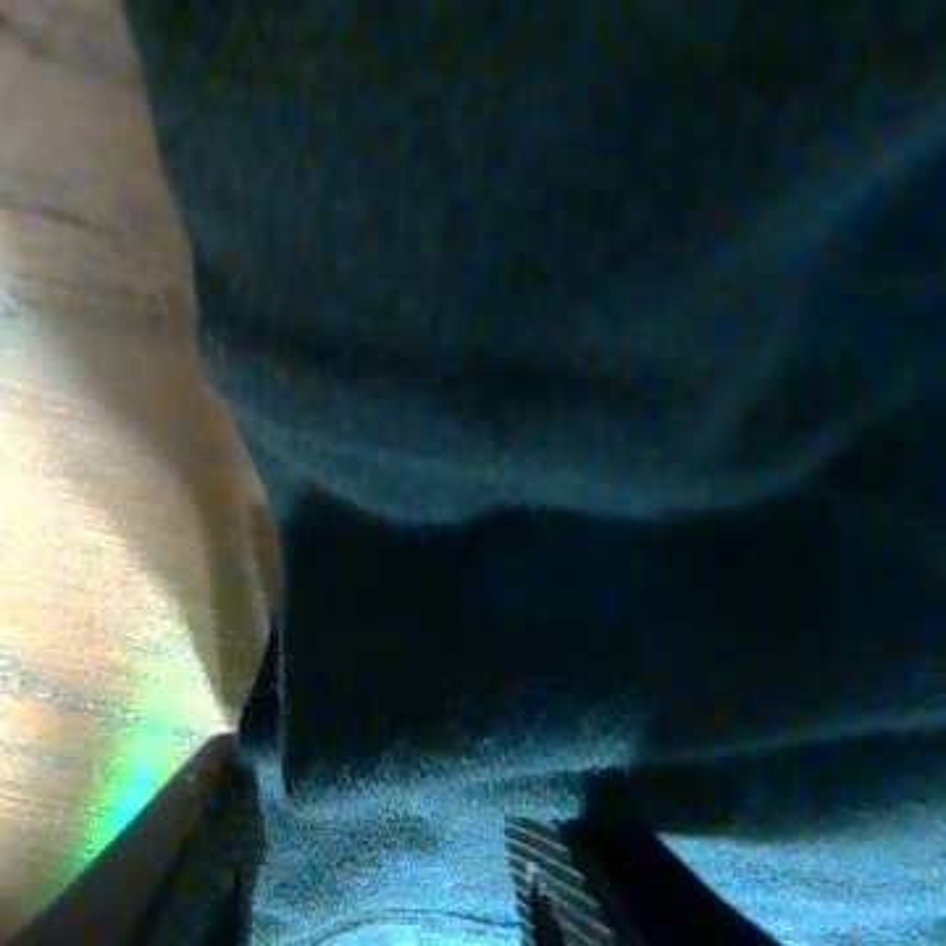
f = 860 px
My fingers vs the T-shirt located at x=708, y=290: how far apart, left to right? right by 1.9 cm
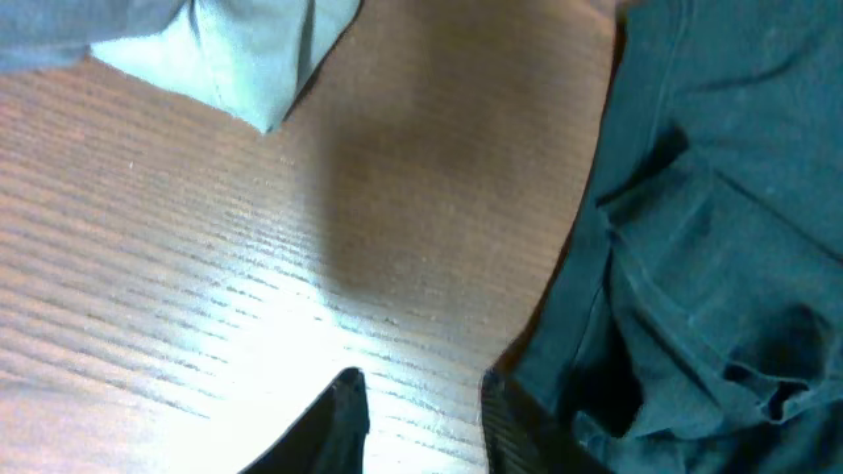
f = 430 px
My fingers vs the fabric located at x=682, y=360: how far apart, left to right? right by 10.7 cm
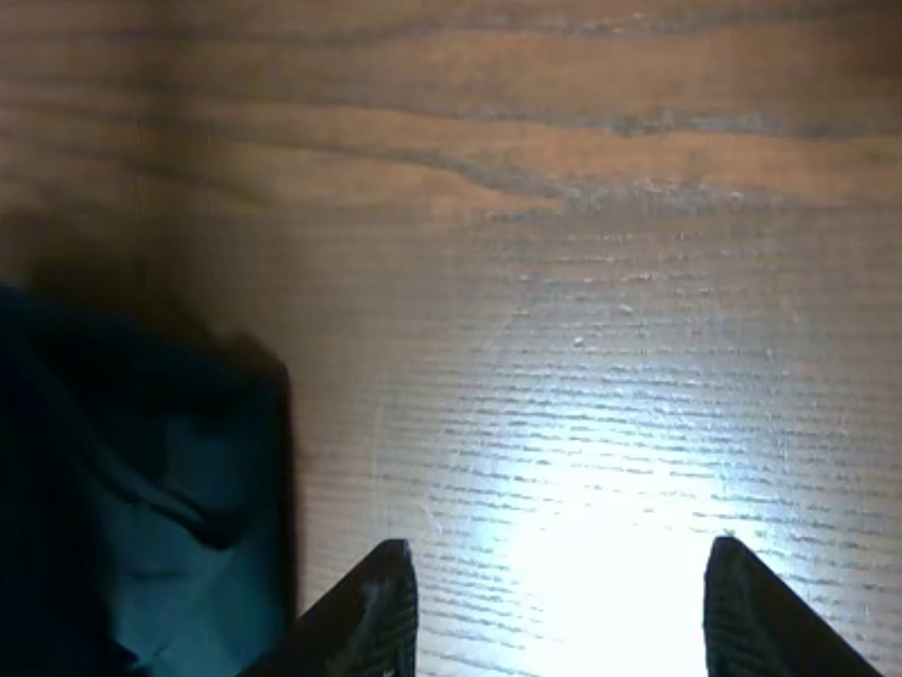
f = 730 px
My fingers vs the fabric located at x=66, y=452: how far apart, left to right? left by 15.6 cm
